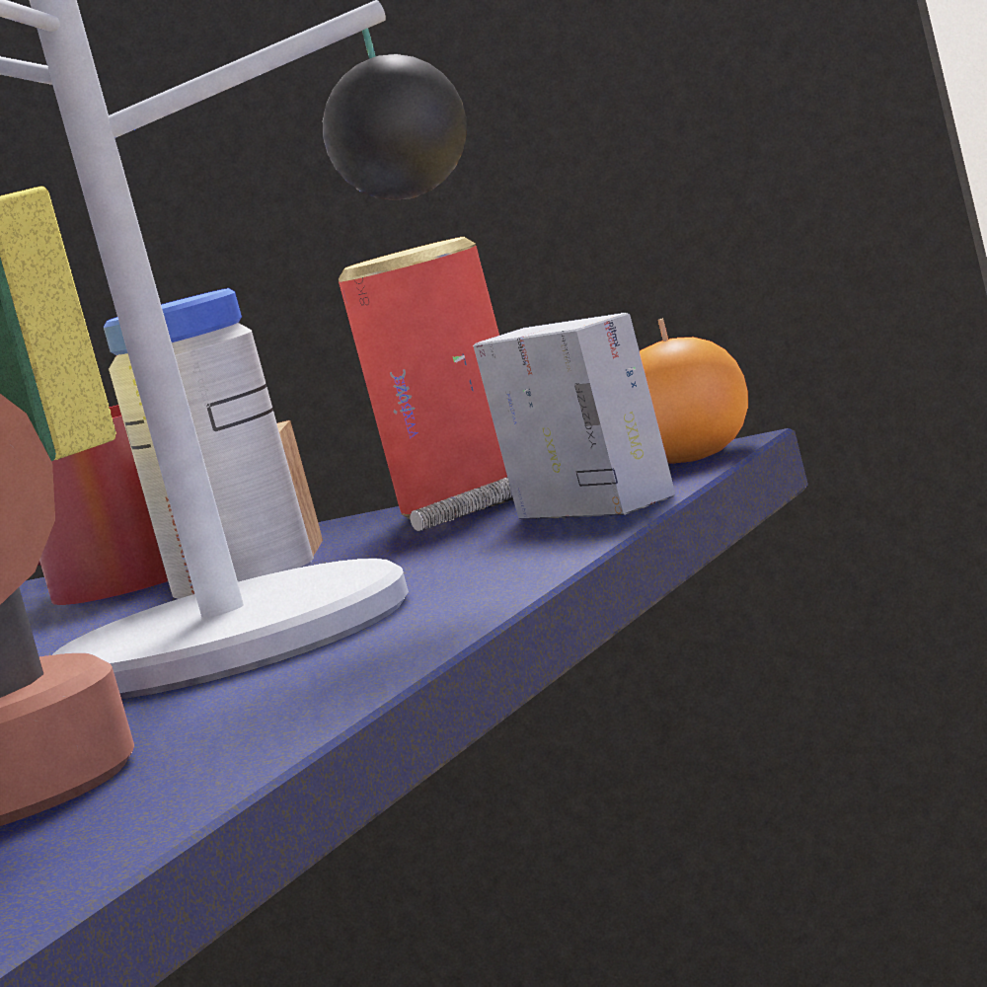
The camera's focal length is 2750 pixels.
Prompt: What's the depth of the spot at x=342, y=288 in this frame?
Options: 614 mm | 1271 mm
Response: 1271 mm

Prompt: What's the range from the camera to the jar at x=224, y=440?
Options: 1170 mm | 1863 mm
Response: 1170 mm

Prompt: please estimate depth for the box at x=574, y=418
Options: 1145 mm | 435 mm | 706 mm
Response: 1145 mm

Prompt: Compute the norm of the vector from the spot at x=879, y=376 to the spot at x=398, y=403.
Options: 446 mm | 699 mm
Response: 446 mm

Prompt: Tell me which of the spot at x=830, y=594 and the ball at x=394, y=127 sits nearer to the lens.
Options: the spot at x=830, y=594 | the ball at x=394, y=127
Response: the ball at x=394, y=127

Prompt: quick q: the spot at x=879, y=376 farther from cam than the spot at x=45, y=650?
Options: No | Yes
Response: Yes

Prompt: Are the camera and the can at x=426, y=367 separated by more than 2000 mm?
Options: No | Yes
Response: No

